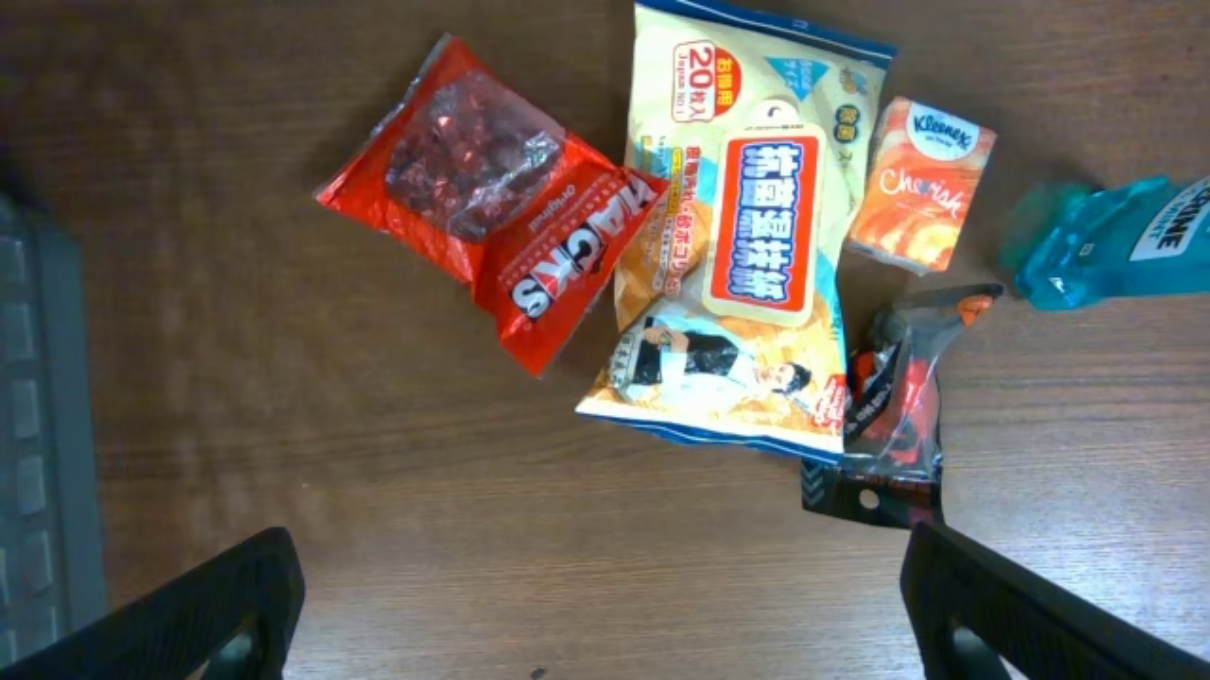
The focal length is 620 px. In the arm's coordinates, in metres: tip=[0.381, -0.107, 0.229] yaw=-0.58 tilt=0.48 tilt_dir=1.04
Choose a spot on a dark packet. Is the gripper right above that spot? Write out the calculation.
Dark packet: pixel (880, 490)
Spot straight below the gripper: (613, 422)
Error right in the image ≈ 0.138 m
Error up in the image ≈ -0.037 m
Image right, in the arm's axes = (cos(yaw), sin(yaw)) = (cos(-0.58), sin(-0.58)) = (0.836, -0.548)
Image up, in the arm's axes = (-sin(yaw), cos(yaw)) = (0.548, 0.836)
Move = error right × image right + error up × image up = 0.138 × (0.836, -0.548) + (-0.037) × (0.548, 0.836) = (0.095, -0.107) m
Target = tip + move = (0.381, -0.107) + (0.095, -0.107) = (0.476, -0.214) m
Length of the move = √(0.095² + (-0.107)²) = 0.143 m
Lined up (within 0.02 m)? 0.143 ≥ 0.02, so no
